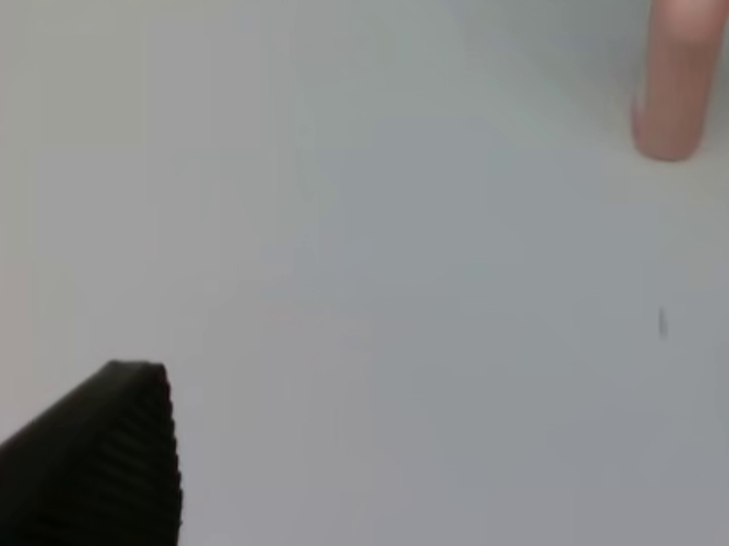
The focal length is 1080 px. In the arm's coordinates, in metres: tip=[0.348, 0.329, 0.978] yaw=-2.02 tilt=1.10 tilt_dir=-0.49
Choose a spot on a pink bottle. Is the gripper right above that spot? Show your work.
Pink bottle: at (688, 29)
Where the gripper would land: below the image
Error right in the image ~ 0.084 m
Error up in the image ~ 0.231 m
Image right, in the arm's axes = (cos(yaw), sin(yaw)) = (cos(-2.02), sin(-2.02)) = (-0.434, -0.901)
Image up, in the arm's axes = (-sin(yaw), cos(yaw)) = (0.901, -0.434)
Move = error right * image right + error up * image up = 0.084 * (-0.434, -0.901) + 0.231 * (0.901, -0.434) = (0.172, -0.176) m
Goal = tip + move = (0.348, 0.329) + (0.172, -0.176) = (0.520, 0.153) m
Length of the move = sqrt(0.172**2 + (-0.176)**2) = 0.246 m
Lined up (within 0.02 m)? 0.246 >= 0.02, so no
